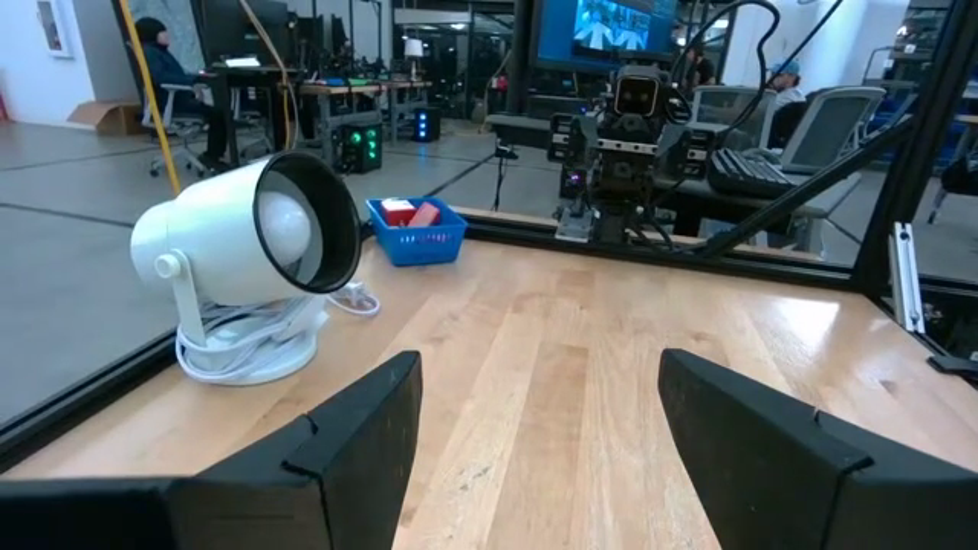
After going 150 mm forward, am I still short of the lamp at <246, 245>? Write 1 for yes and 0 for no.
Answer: 1
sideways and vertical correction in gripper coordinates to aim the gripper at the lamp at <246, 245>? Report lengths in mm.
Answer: left by 175 mm, then down by 35 mm
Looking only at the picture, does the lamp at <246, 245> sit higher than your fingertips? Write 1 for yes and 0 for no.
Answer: 1
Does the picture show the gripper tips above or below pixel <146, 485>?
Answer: above
